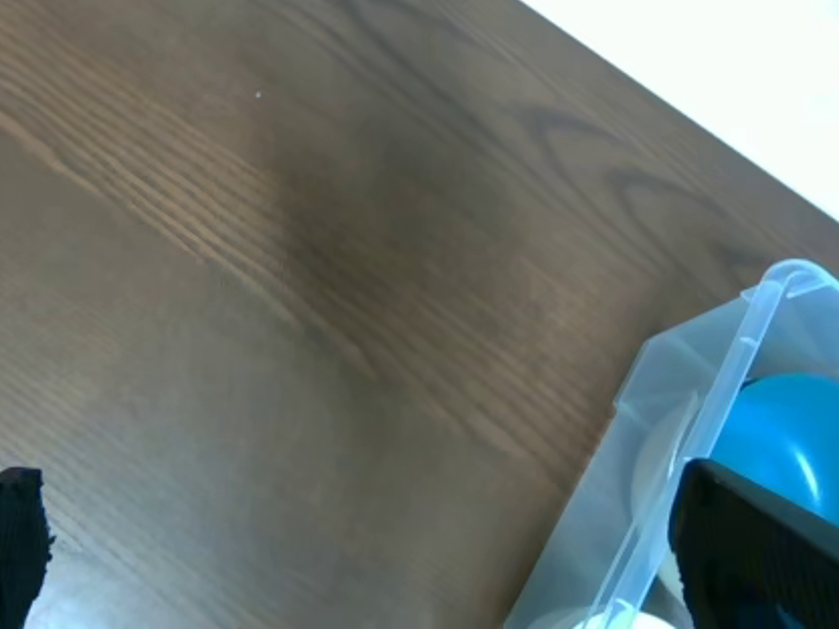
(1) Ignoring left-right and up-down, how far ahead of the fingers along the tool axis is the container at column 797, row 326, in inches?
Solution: Approx. 11.0 in
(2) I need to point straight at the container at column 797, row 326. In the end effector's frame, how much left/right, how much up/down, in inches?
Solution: Right: 11.1 in, down: 5.5 in
